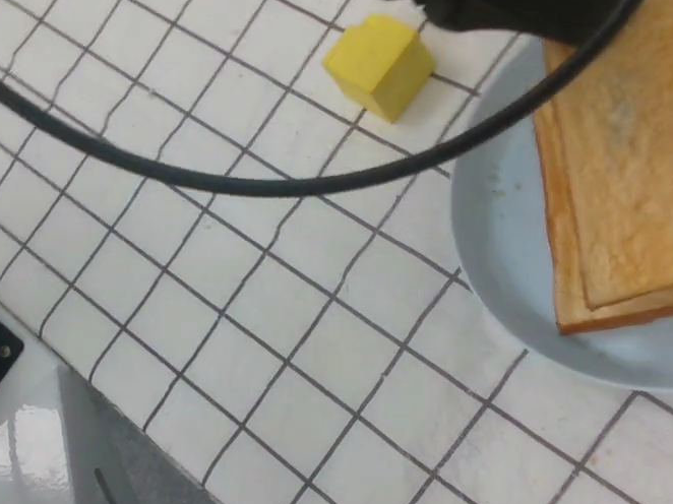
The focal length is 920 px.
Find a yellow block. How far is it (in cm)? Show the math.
Position in the image: (376, 60)
Edge pixels: (341, 35), (418, 89)
Size in pixels = √((418 - 341)² + (89 - 35)²) = 94 px
True size ≈ 4.7 cm
Distance = focal length · true size / size in pixels = 920 · 4.7 / 94 = 46.0 cm
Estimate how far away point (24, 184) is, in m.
0.600
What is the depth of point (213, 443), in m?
0.484
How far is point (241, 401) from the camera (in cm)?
48.2
